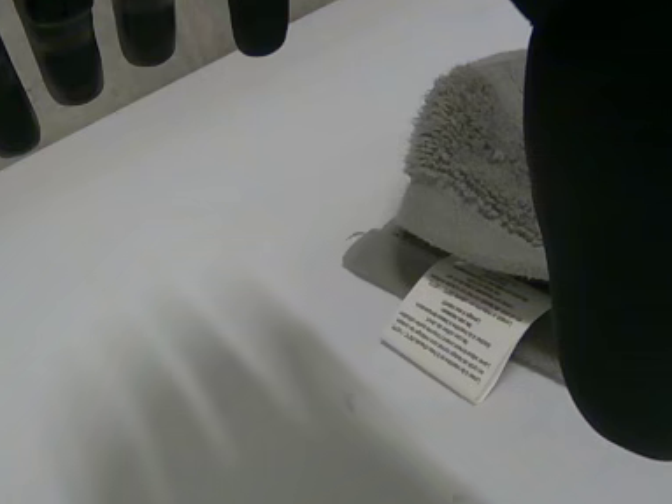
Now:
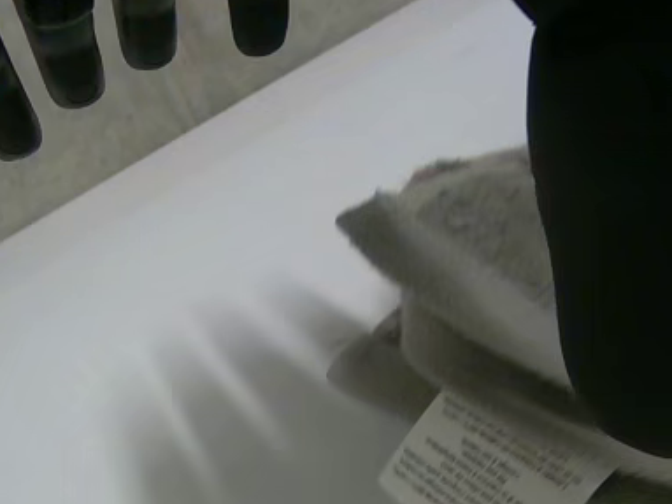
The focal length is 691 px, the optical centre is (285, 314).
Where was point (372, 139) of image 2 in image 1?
[387, 86]
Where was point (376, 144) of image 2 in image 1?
[392, 90]
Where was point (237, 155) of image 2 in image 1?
[253, 94]
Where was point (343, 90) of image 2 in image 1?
[353, 39]
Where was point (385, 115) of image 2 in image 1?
[397, 64]
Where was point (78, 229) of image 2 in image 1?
[93, 155]
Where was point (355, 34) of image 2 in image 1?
out of view
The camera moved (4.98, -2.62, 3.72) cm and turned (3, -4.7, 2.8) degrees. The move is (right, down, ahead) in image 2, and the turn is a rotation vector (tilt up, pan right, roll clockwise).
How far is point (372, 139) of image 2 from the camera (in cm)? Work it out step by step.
Match in image 1: (387, 86)
Lens distortion: small
Without the rotation = (387, 86) rotated by (-3, 4.7, -2.8) degrees = (433, 116)
Parallax in x = 433 - 372 = 61 px
Pixels from centre = 433 - 285 = 148 px
Depth = (focal length * move right - pixels from centre * move ahead) / parallax = (691 * 4.98 - 148 * 3.72) / 61 = (3441.18 - 550.56) / 61 = 2890.62 / 61 = 47.4 cm
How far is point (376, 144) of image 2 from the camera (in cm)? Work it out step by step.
Match in image 1: (392, 90)
Lens distortion: small
Without the rotation = (392, 90) rotated by (-3, 4.7, -2.8) degrees = (438, 120)
Parallax in x = 438 - 376 = 62 px
Pixels from centre = 438 - 285 = 153 px
Depth = (focal length * move right - pixels from centre * move ahead) / parallax = (691 * 4.98 - 153 * 3.72) / 62 = (3441.18 - 569.16) / 62 = 2872.02 / 62 = 46.3 cm
